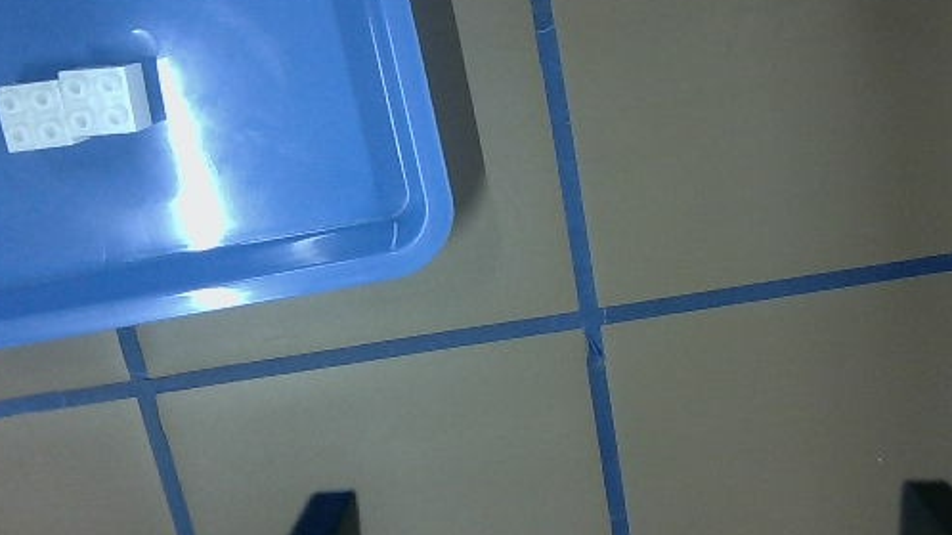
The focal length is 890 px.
wrist cam up-down from the gripper's centerline to the white block at (102, 98) - Up: 0.070 meters
L/R of the white block at (102, 98) w.r.t. gripper - Left
the white block at (102, 98) approach-axis distance ahead of gripper - 0.271 meters
